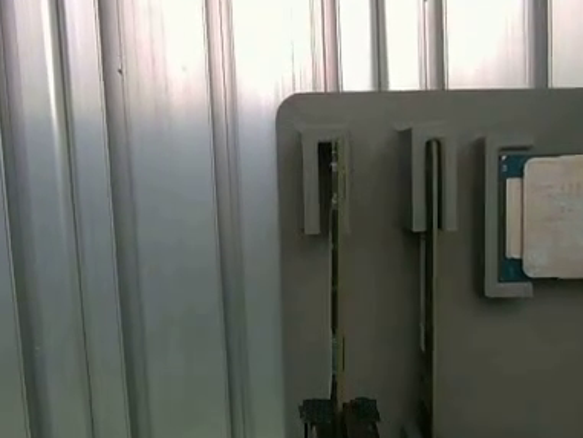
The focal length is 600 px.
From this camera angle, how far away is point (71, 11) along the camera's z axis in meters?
0.227

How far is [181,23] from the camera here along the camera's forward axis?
228mm

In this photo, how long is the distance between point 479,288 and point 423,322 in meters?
0.025

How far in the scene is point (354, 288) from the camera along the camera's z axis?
0.737 feet

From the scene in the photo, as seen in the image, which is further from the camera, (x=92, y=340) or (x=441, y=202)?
(x=92, y=340)

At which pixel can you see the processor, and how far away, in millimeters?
(574, 216), 210 millimeters

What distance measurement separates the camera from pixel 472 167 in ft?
0.723

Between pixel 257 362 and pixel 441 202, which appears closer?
pixel 441 202

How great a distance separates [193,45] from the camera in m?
0.228

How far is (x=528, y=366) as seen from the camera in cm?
22.6

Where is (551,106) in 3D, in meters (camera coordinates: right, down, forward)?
(0.096, -0.042, 0.221)

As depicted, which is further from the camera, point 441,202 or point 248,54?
point 248,54

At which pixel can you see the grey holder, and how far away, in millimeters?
(550, 380), 227 millimeters

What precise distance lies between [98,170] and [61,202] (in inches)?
0.74

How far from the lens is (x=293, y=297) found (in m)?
0.227

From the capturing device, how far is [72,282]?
0.234 metres

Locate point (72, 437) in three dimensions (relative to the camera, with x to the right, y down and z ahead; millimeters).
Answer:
(-87, 87, 238)

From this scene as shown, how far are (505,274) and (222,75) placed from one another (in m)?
0.128

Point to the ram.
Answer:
(337, 261)

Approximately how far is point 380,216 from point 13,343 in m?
0.151
